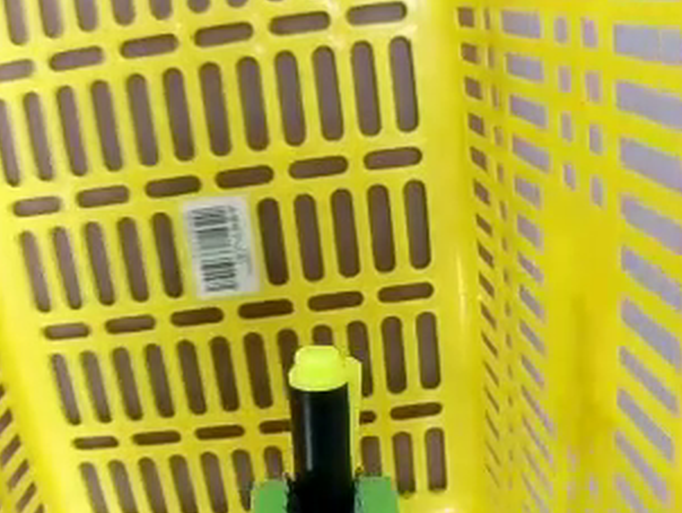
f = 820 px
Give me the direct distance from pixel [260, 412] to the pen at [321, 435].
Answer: approximately 19.9 centimeters
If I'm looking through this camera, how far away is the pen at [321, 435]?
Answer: approximately 14.0 centimeters
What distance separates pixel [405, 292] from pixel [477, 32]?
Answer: approximately 10.9 centimeters
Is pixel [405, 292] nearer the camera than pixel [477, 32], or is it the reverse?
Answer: pixel [477, 32]
